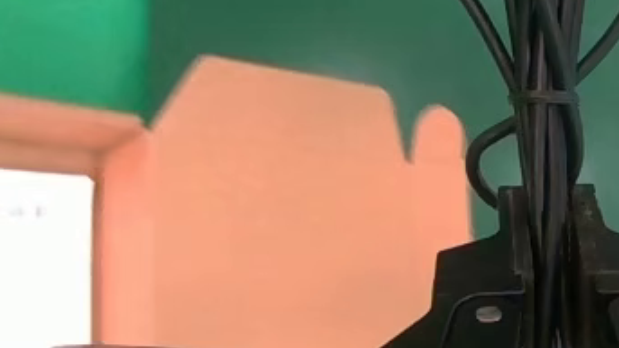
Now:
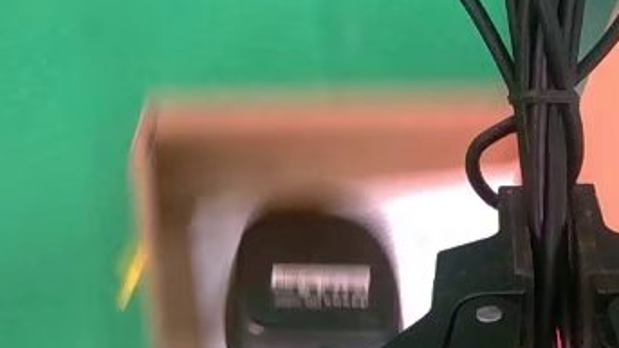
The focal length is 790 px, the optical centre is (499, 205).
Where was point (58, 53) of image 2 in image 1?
out of view
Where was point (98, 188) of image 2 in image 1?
out of view
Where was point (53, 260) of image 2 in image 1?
out of view
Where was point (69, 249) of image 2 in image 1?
out of view
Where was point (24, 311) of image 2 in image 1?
out of view
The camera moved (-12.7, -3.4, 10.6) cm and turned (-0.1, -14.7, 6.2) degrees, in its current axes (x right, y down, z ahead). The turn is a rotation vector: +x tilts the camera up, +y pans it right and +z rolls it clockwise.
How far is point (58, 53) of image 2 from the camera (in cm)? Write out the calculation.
In image 1: out of view, so can't triangulate
Depth by eye ≈ 30.1 cm
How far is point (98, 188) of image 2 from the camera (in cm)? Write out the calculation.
In image 1: out of view, so can't triangulate
Depth by eye ≈ 29.7 cm
